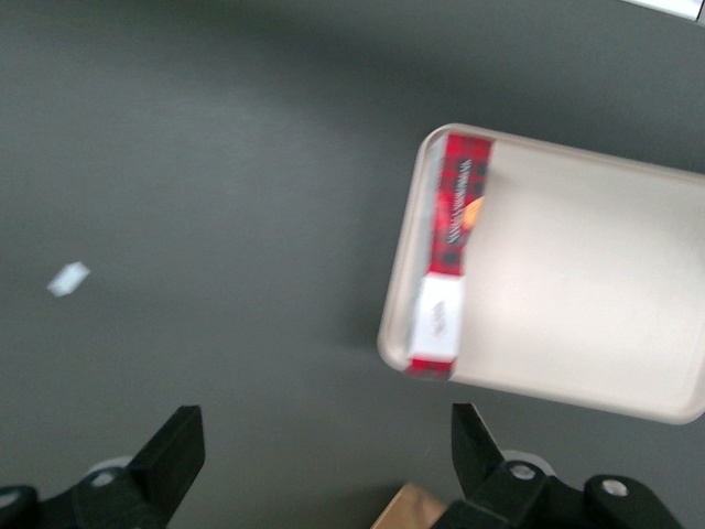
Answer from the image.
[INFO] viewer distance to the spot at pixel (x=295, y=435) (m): 0.497
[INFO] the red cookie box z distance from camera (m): 0.365
